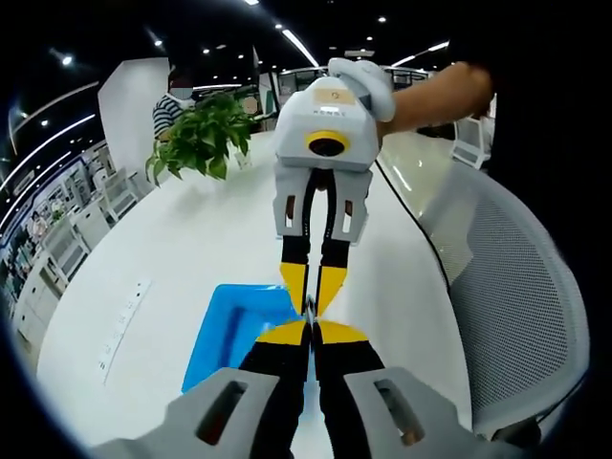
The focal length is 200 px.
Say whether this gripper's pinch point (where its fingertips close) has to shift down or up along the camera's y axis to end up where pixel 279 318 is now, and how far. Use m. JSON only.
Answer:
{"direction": "down", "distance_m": 0.065}

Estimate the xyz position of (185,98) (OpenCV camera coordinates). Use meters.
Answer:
(-0.924, -0.977, 1.055)

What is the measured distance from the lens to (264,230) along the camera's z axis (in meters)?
0.435

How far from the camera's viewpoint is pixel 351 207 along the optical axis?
16.5 centimetres

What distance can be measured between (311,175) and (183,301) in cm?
31.6

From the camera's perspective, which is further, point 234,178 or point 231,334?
point 234,178

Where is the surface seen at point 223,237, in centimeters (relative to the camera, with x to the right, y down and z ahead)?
(-19.9, 1.7, 43.4)

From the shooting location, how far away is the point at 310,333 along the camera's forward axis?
105 mm

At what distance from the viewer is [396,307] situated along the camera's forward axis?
25.4cm

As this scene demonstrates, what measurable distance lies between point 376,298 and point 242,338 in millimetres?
199

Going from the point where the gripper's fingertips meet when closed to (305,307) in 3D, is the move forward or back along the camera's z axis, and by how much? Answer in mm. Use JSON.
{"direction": "forward", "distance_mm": 50}

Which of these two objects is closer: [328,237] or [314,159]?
[314,159]

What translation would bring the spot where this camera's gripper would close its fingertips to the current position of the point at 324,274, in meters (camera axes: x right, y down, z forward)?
(0.008, -0.022, 0.044)

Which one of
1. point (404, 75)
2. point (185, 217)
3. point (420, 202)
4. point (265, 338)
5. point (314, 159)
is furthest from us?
point (404, 75)

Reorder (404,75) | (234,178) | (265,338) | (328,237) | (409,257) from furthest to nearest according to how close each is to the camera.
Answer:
(404,75) → (234,178) → (409,257) → (328,237) → (265,338)

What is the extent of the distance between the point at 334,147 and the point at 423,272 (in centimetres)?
27.4

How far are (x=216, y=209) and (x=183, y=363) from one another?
439 millimetres

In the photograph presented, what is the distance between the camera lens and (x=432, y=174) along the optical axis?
2413 mm

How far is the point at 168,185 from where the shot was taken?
2.891 feet

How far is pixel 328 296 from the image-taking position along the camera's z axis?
159 millimetres

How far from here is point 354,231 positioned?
0.531 ft

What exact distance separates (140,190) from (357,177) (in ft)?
9.993

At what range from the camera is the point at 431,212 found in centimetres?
37.3

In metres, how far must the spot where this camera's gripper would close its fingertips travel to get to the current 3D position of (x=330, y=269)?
0.053

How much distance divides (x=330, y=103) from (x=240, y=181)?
2.187 ft

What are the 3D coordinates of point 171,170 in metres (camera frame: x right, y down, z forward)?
(-0.454, -0.195, 0.529)

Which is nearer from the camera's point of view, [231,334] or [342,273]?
[342,273]
